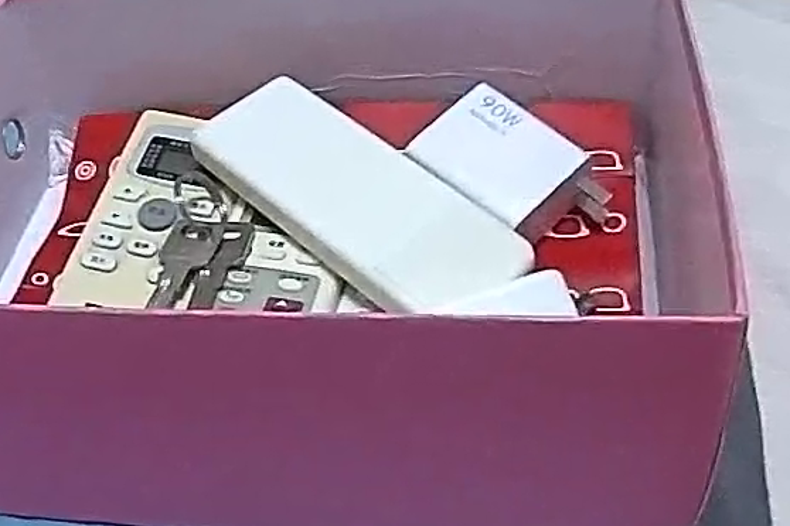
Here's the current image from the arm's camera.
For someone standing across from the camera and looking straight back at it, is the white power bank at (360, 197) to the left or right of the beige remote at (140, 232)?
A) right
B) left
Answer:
B)
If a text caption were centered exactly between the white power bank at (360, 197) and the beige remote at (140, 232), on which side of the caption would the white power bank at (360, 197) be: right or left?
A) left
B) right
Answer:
B)
